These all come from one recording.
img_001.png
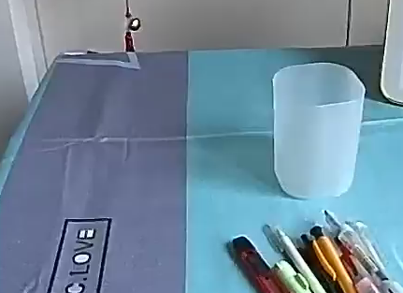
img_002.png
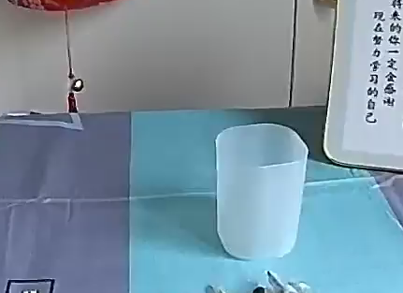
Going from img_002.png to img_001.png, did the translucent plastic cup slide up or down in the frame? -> up
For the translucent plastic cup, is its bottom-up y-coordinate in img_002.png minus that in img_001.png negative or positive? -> negative
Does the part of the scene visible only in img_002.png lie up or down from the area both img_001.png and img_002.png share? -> up
